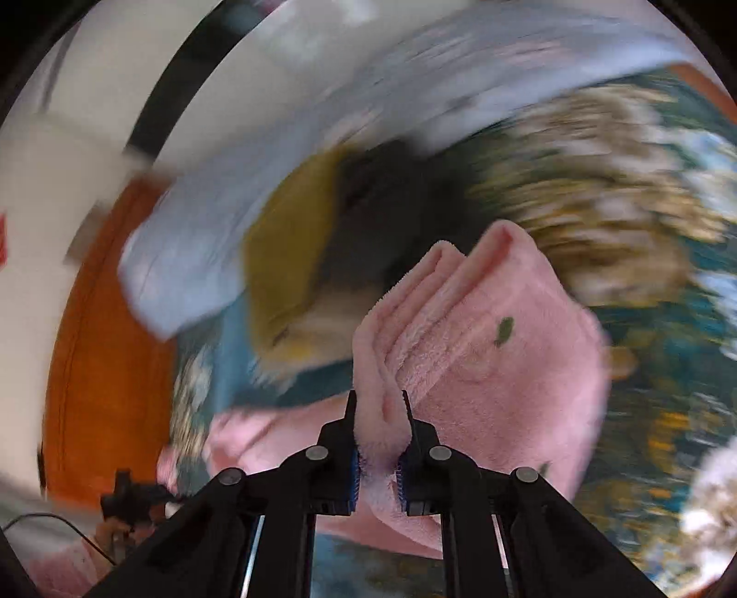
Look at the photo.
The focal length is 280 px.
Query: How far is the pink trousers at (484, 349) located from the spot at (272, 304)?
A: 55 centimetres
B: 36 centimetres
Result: B
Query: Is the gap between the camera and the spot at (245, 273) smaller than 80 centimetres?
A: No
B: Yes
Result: B
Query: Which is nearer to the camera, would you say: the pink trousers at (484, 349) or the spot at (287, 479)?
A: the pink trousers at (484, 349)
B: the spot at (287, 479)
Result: B
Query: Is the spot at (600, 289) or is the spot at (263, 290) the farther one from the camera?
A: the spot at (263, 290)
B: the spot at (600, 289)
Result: A
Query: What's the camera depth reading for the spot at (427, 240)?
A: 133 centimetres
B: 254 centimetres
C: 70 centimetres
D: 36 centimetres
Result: D
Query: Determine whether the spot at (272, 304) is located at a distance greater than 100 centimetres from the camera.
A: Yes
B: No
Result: B
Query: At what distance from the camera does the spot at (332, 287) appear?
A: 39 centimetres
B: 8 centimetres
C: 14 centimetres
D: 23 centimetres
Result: A
